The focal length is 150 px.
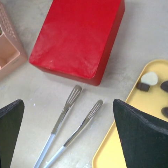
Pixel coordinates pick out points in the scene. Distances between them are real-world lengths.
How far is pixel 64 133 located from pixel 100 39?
10.04 inches

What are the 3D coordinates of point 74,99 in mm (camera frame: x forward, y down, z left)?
(413, 43, 27)

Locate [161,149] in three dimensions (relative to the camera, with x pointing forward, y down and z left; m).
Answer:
(0.074, 0.031, -0.037)

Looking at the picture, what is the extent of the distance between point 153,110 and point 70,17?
0.310m

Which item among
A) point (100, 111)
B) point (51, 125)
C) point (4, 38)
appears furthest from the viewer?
point (4, 38)

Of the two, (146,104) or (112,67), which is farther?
(112,67)

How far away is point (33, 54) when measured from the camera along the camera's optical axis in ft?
1.356

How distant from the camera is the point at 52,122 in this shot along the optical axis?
1.368 ft

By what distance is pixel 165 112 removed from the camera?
332 millimetres

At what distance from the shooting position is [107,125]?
1.226 ft

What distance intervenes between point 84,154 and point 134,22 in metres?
0.369

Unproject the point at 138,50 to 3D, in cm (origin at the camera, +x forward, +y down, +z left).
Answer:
(40.1, -8.4, -13.7)

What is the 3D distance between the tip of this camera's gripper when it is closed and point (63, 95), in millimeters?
284

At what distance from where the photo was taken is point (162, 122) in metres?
0.092

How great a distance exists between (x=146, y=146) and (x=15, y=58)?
46.9cm

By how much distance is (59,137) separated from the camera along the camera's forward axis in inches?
15.74

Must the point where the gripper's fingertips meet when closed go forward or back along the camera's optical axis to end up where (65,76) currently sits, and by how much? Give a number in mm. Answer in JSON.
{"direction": "forward", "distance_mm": 253}

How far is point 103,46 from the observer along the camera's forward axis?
1.174ft

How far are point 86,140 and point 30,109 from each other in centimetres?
19.2

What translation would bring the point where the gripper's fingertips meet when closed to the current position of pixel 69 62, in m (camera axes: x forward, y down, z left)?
(0.223, -0.069, 0.020)

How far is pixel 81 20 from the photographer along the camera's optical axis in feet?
1.299

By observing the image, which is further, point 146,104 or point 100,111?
point 100,111

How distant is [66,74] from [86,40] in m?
0.095

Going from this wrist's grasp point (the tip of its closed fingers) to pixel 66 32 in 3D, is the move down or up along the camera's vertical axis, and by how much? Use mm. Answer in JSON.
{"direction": "up", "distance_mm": 153}

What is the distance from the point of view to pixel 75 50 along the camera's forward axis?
0.377 metres

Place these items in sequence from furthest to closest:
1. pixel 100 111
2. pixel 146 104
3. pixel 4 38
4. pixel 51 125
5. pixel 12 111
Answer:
pixel 4 38, pixel 51 125, pixel 100 111, pixel 146 104, pixel 12 111

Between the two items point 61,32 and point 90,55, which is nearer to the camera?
point 90,55
